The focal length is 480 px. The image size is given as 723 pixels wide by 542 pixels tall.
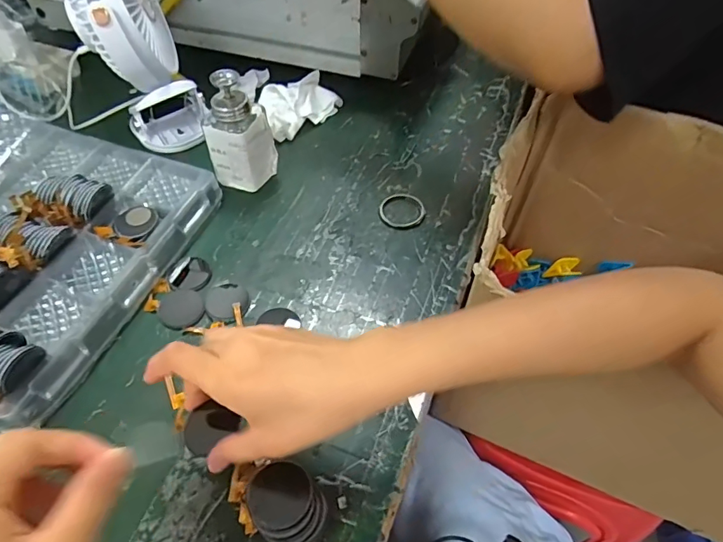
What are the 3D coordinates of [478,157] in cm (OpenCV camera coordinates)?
(13.4, -13.0, 56.8)

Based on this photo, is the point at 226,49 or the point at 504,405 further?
the point at 226,49

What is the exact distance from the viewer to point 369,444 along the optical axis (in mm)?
363

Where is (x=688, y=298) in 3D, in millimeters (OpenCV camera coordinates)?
(185, 16, 280)

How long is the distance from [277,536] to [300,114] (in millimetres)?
476

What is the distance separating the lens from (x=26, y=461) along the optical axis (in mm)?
202

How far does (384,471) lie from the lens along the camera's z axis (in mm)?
351

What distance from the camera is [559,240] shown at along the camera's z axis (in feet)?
2.240

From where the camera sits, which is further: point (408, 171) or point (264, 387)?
point (408, 171)

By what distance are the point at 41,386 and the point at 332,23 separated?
1.613 ft

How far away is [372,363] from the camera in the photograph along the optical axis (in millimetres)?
270

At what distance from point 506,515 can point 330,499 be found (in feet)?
0.953

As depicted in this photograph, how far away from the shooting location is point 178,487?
13.37 inches

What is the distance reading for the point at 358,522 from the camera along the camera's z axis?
329 mm

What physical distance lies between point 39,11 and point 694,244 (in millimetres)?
943

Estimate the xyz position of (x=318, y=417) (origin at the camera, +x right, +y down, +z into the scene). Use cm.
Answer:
(-2.4, 8.3, 26.7)

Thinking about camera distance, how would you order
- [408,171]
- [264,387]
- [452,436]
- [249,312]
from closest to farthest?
1. [264,387]
2. [249,312]
3. [408,171]
4. [452,436]

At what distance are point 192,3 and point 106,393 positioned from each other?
1.667ft

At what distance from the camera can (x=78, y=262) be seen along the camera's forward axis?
0.454 metres

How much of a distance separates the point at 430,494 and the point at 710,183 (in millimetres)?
466

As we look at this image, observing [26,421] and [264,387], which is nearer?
[264,387]

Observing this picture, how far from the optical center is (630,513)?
603 millimetres

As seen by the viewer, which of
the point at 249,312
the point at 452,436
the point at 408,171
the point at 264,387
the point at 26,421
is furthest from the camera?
the point at 452,436
